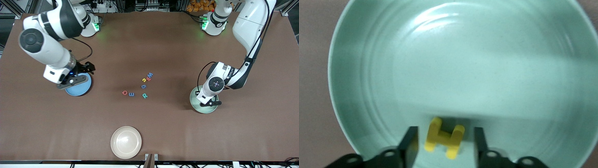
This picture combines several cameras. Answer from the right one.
<question>The pale green plate at [467, 41], relative to the gripper: left side or right side?</question>
<answer>Right</answer>
<question>To get the pale green plate at [467, 41] straight ahead of the gripper, up or down in its camera view?</question>
<answer>Up</answer>
